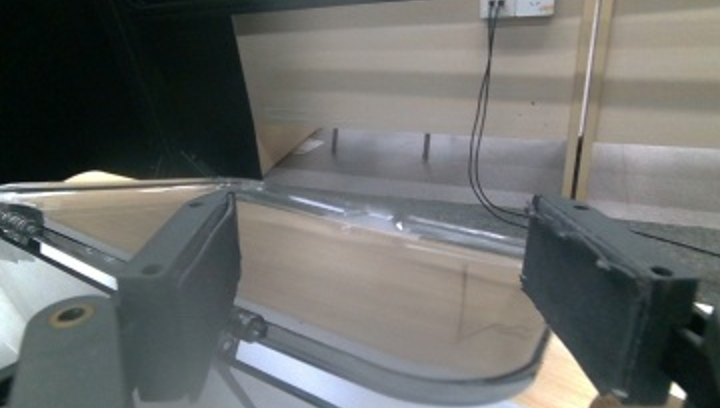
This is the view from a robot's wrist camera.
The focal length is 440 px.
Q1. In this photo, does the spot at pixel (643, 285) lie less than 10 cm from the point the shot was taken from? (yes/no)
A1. Yes

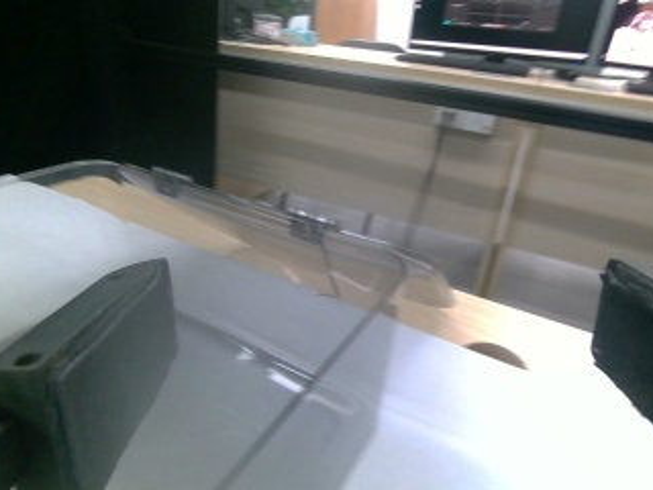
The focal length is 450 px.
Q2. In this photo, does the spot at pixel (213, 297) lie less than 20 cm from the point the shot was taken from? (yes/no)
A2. No

